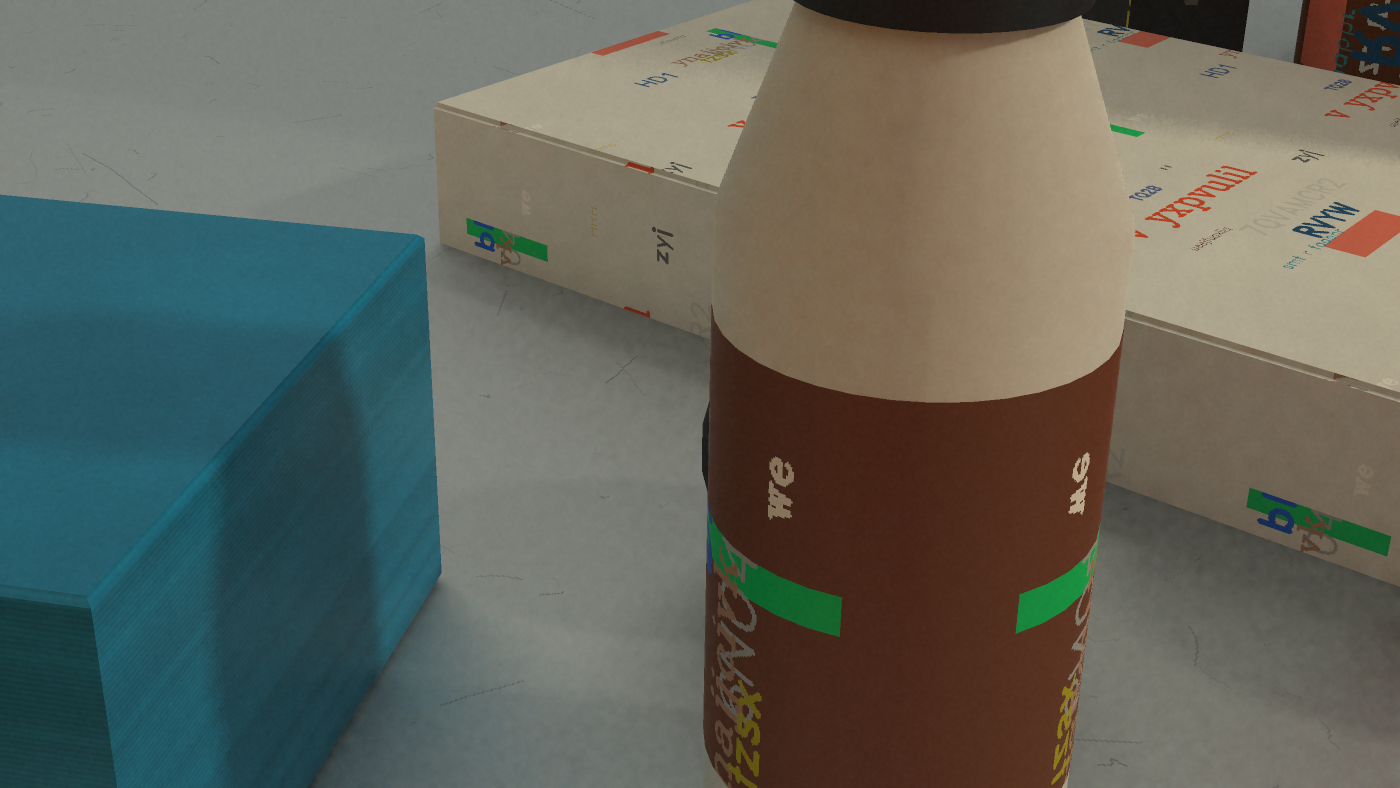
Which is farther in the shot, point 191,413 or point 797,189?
point 191,413

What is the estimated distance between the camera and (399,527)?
0.27m

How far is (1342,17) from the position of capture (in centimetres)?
44.7

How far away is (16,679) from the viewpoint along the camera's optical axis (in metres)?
0.19

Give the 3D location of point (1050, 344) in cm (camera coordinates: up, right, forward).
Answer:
(0.5, 3.3, 18.7)

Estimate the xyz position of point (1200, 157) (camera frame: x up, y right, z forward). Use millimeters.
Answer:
(44, 93, 366)

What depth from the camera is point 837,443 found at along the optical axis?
190 mm

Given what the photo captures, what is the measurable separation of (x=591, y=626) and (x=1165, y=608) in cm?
8.2

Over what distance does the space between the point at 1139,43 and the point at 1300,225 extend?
0.11 m

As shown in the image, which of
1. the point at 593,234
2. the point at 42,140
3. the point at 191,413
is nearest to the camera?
the point at 191,413

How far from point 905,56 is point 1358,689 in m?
0.13

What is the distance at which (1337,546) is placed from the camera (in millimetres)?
292

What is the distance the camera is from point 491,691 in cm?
26.1

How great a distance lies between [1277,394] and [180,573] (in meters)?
0.17

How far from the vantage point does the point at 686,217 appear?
35.4 centimetres

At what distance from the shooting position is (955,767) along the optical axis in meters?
0.21

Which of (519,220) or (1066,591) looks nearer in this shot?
(1066,591)

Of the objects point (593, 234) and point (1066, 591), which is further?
point (593, 234)

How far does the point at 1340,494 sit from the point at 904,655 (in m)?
0.12

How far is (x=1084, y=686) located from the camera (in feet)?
0.87

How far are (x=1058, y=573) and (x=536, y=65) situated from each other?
0.34 metres

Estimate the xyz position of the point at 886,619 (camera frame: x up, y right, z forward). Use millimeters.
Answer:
(-23, 19, 197)

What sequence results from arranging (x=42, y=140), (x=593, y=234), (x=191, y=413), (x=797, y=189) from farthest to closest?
(x=42, y=140) > (x=593, y=234) > (x=191, y=413) > (x=797, y=189)
